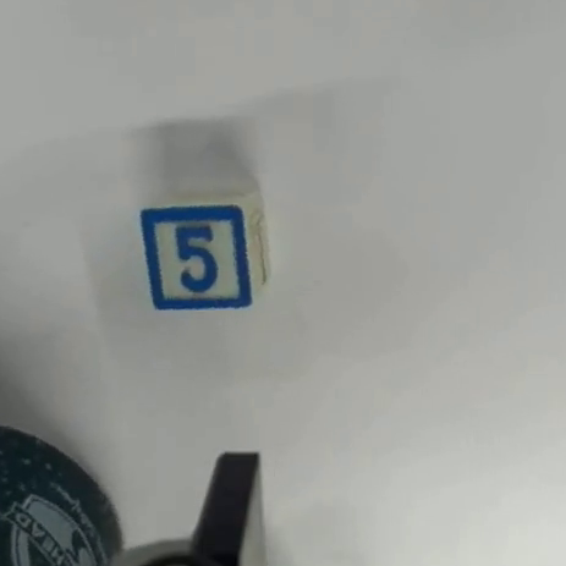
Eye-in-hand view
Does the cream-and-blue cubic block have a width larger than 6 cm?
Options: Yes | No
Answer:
No
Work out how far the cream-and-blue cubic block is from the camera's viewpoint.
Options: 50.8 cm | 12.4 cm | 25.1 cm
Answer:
25.1 cm
